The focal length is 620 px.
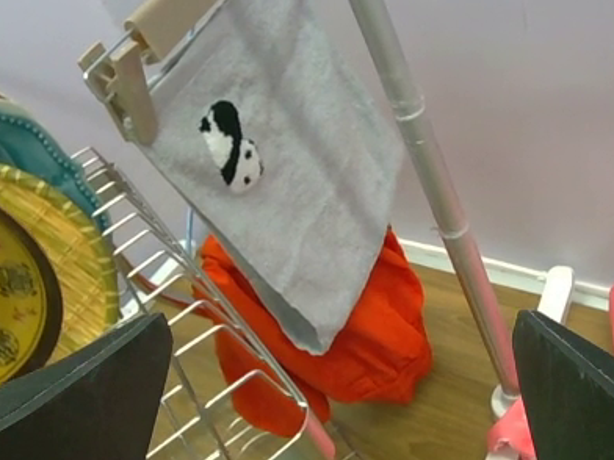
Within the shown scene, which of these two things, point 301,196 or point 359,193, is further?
point 359,193

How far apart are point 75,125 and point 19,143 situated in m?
0.58

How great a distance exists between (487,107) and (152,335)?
1.837 ft

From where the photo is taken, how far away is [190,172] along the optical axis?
15.60 inches

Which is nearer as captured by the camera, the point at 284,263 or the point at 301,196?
the point at 284,263

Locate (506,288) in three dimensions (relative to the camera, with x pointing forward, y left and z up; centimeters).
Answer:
(74.9, -25.0, -7.3)

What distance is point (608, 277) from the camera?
679 mm

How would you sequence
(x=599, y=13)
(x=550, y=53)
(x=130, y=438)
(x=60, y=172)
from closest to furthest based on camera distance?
(x=130, y=438)
(x=60, y=172)
(x=599, y=13)
(x=550, y=53)

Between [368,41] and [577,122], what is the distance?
0.959 feet

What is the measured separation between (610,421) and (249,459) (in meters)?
0.67

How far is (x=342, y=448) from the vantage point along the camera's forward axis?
662 millimetres

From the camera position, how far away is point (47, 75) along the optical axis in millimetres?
913

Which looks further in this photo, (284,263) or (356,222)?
(356,222)

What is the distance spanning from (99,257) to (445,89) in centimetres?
41.0

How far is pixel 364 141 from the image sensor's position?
578 mm

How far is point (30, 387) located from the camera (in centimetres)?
10.2

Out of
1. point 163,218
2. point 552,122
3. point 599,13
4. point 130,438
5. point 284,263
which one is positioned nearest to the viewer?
point 130,438

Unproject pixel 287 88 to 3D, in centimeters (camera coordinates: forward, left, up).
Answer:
(49.8, 1.5, 11.3)

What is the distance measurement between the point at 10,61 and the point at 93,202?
1.884 ft

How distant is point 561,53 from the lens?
1.764ft

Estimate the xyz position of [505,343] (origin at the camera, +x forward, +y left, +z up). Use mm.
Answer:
(535, -178, -102)

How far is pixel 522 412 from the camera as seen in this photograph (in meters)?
0.55

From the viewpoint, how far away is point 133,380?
0.13 m
